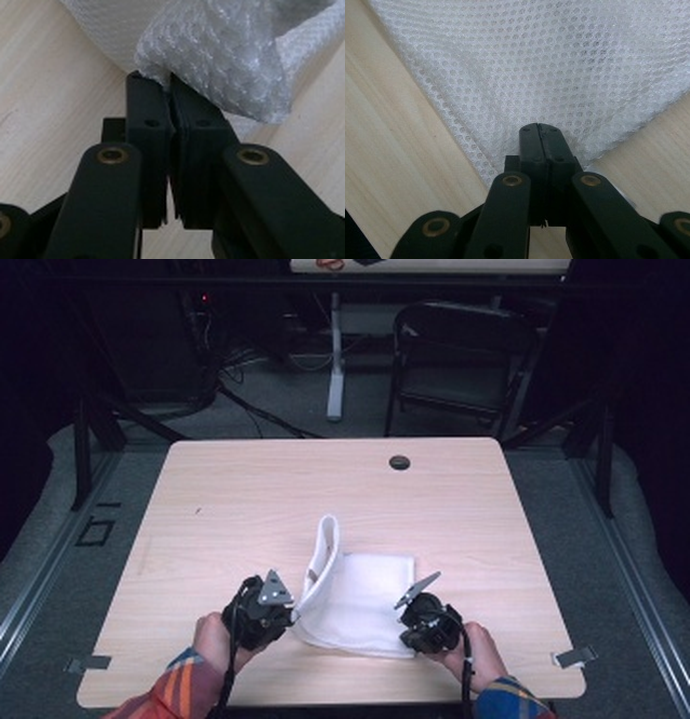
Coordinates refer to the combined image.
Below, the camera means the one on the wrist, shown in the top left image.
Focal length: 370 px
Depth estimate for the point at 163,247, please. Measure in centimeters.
16.3 centimeters
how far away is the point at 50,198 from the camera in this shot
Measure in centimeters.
16.5 centimeters
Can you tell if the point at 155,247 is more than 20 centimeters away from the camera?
No
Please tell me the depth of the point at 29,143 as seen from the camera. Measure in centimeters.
17.0 centimeters
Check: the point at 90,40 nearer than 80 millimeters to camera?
No
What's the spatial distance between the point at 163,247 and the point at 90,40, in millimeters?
104 millimeters
